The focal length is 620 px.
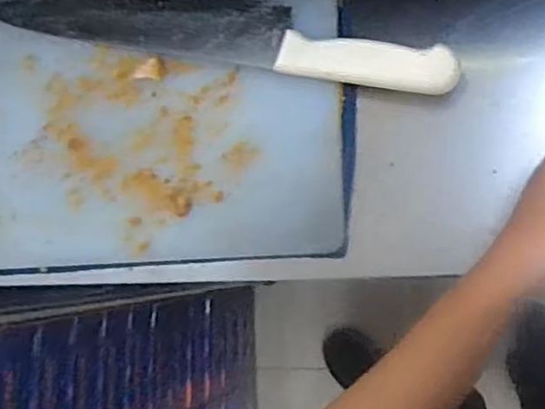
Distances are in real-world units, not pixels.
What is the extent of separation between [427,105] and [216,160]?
0.528 ft

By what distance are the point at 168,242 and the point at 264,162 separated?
0.09m

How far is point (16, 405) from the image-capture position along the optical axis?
28.86 inches

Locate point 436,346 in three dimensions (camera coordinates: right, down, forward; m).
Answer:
(0.091, 0.079, 0.336)

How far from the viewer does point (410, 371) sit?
0.34 metres

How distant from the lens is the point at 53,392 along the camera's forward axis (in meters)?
0.78

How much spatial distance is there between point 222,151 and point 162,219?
0.225 ft

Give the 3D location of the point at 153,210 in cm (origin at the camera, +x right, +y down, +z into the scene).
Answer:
(-8.1, 0.4, 50.5)

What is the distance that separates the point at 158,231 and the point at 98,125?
3.61 inches

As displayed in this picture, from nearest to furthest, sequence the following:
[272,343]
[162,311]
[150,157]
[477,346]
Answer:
[477,346], [150,157], [162,311], [272,343]

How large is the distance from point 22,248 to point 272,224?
0.19 metres

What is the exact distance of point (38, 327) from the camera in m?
0.75

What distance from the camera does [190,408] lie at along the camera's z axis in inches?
41.66

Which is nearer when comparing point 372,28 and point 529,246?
point 529,246

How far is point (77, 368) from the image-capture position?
0.81 m

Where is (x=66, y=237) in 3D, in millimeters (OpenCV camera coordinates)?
(-143, 25, 526)

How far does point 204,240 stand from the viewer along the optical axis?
48.9 cm

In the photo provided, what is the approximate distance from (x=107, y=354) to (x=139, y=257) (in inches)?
15.49

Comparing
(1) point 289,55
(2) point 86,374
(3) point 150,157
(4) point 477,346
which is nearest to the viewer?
(4) point 477,346

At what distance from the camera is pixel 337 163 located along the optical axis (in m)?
0.46

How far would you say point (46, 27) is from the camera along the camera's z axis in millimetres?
538

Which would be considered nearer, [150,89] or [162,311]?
[150,89]

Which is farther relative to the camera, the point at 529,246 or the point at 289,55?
the point at 289,55
